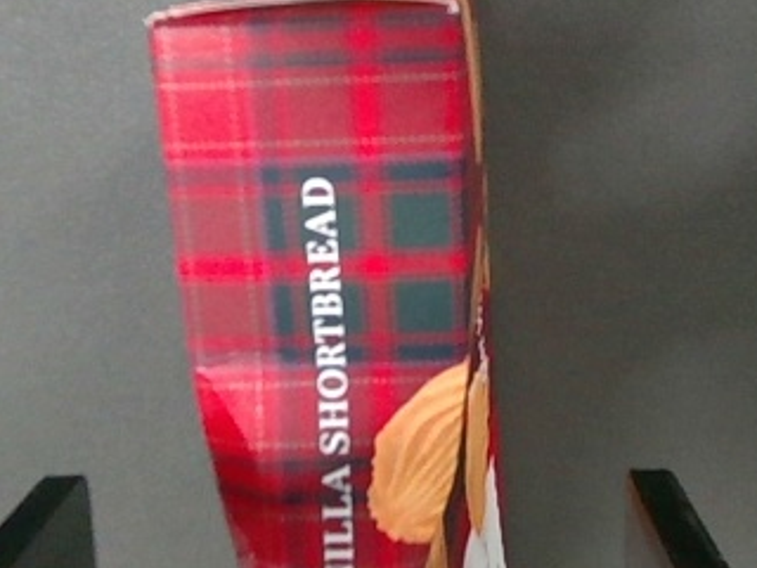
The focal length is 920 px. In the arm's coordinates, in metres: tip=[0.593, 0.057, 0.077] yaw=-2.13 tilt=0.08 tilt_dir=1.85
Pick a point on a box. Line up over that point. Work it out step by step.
Box: at (322, 95)
Spot straight below the gripper: (352, 479)
Gap right in the image ≈ 0.003 m
Gap up in the image ≈ 0.073 m
Image right, in the arm's axes = (cos(yaw), sin(yaw)) = (cos(-2.13), sin(-2.13)) = (-0.531, -0.848)
Image up, in the arm's axes = (-sin(yaw), cos(yaw)) = (0.848, -0.531)
Move = gap right · image right + gap up · image up = 0.003 · (-0.531, -0.848) + 0.073 · (0.848, -0.531) = (0.060, -0.041) m
Goal = tip + move = (0.593, 0.057) + (0.060, -0.041) = (0.653, 0.016) m
Distance to move = √(0.060² + (-0.041)²) = 0.073 m
Lined up before the move (within 0.02 m)? 0.073 ≥ 0.02, so no
